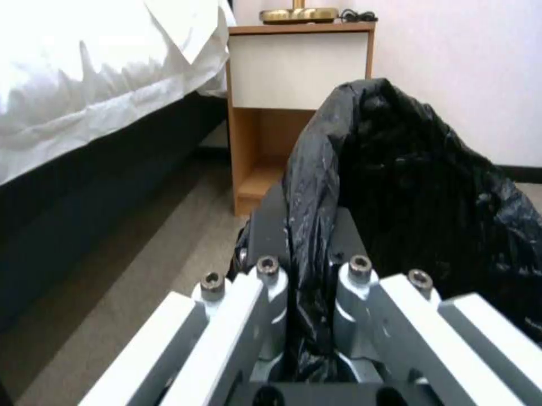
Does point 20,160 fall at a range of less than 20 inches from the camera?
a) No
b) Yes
b
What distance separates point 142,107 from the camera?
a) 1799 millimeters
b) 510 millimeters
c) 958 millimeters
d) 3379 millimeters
b
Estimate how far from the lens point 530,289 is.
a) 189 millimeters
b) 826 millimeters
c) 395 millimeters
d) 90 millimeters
a
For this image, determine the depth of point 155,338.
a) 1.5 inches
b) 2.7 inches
b
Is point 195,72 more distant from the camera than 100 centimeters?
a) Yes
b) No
b
